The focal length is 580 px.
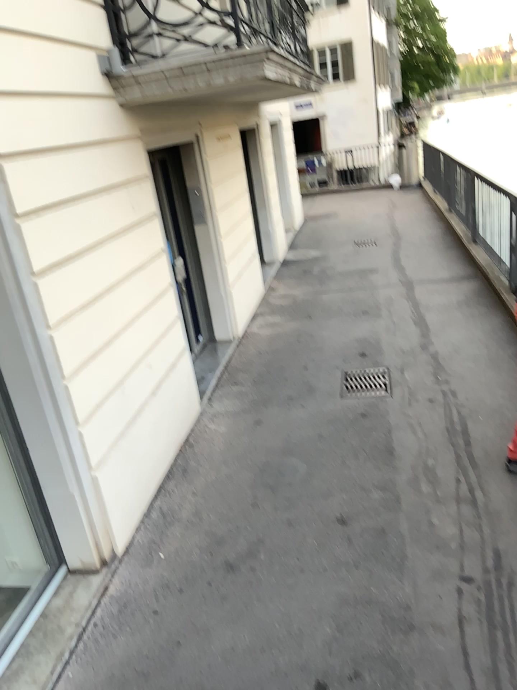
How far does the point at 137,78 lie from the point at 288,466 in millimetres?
2723

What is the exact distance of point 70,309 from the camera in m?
3.04

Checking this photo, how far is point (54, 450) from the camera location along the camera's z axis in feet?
9.65

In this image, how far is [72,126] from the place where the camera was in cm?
317

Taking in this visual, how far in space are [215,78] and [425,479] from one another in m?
2.85

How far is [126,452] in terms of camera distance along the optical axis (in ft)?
11.6

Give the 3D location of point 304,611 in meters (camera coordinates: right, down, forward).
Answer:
(0.21, 1.28, 2.75)

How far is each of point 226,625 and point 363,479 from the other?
1.32m

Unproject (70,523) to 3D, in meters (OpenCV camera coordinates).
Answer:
(-1.02, 0.97, 3.11)

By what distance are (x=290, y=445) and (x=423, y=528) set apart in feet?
4.10

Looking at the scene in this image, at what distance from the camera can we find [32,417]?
9.41 ft

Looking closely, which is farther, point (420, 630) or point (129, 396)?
point (129, 396)

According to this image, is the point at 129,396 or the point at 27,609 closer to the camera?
the point at 27,609

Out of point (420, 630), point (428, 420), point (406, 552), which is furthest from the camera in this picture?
point (428, 420)

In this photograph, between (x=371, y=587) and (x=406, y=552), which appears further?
(x=406, y=552)

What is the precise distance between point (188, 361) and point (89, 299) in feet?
5.74

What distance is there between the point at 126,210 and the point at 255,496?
80.3 inches

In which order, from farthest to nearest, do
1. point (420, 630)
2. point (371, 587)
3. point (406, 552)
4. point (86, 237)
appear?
point (86, 237)
point (406, 552)
point (371, 587)
point (420, 630)

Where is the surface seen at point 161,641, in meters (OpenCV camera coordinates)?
(-0.46, 1.40, 2.70)

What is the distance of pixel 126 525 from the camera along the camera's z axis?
344 cm

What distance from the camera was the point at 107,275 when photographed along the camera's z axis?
348cm

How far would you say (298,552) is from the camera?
3.12 meters

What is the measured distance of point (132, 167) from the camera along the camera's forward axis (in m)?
3.94
